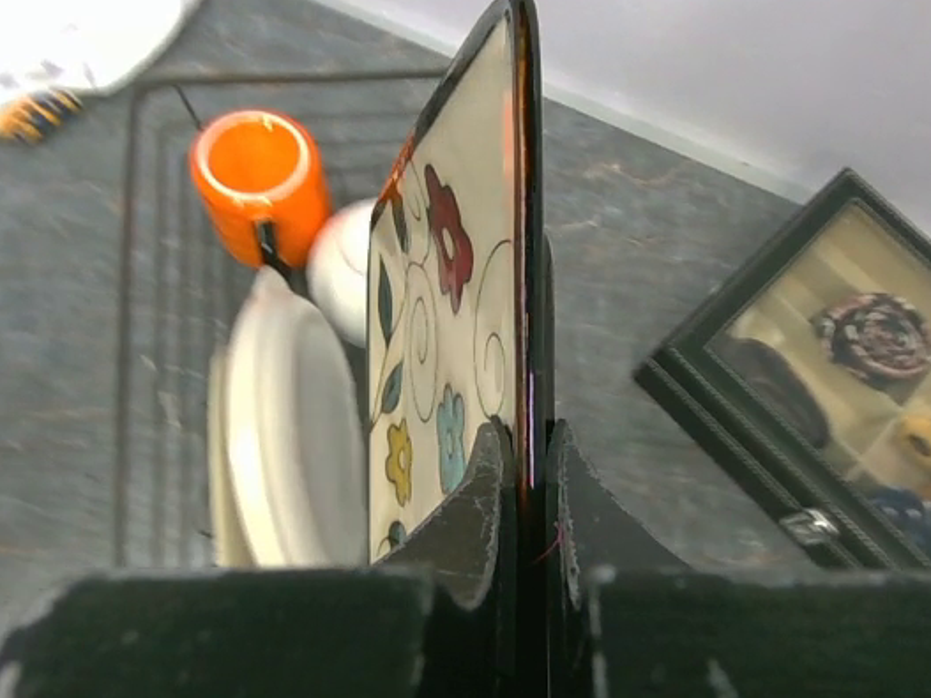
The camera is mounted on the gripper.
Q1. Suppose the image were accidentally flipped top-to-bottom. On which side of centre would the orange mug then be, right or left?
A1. Left

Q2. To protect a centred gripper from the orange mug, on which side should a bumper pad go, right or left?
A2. Left

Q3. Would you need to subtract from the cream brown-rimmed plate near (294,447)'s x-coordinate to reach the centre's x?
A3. No

